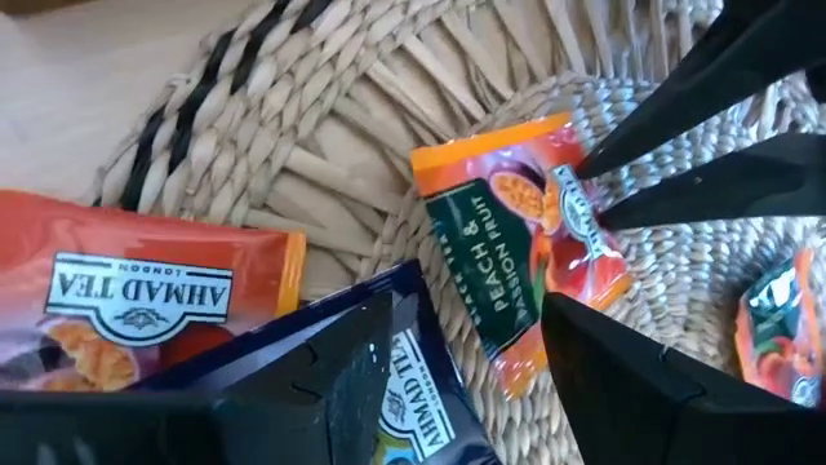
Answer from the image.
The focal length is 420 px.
Tell me the sideways distance I'd have to cover to line up with the blue sachet located at (413, 375).
=> 0.011 m left
What vertical correction in the tool frame aligns the tool tip with the blue sachet located at (413, 375)?
=> 0.015 m down
